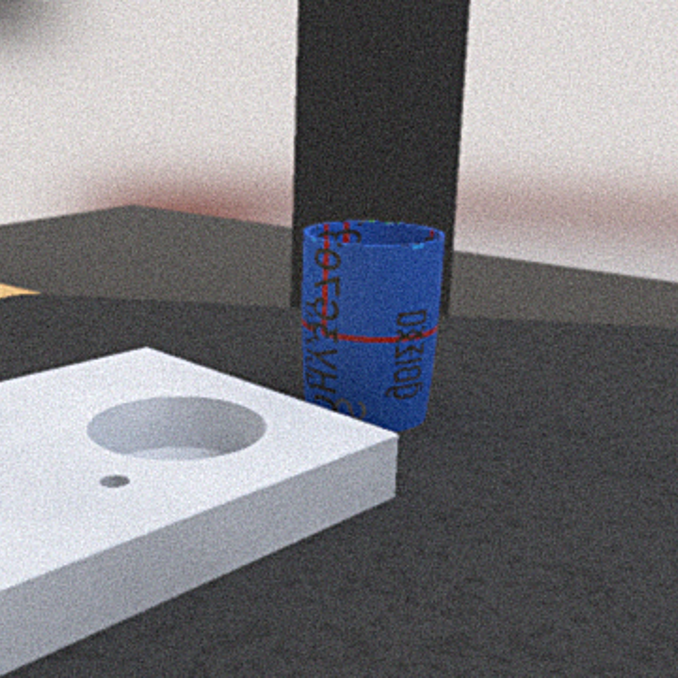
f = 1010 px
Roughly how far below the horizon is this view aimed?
roughly 16°

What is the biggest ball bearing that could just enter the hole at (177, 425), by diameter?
roughly 5.0 cm

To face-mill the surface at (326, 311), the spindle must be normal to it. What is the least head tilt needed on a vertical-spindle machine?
roughly 89°

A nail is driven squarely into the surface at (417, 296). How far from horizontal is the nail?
roughly 1°

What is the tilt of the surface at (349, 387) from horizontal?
roughly 86°

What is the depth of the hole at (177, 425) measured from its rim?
roughly 1.7 cm

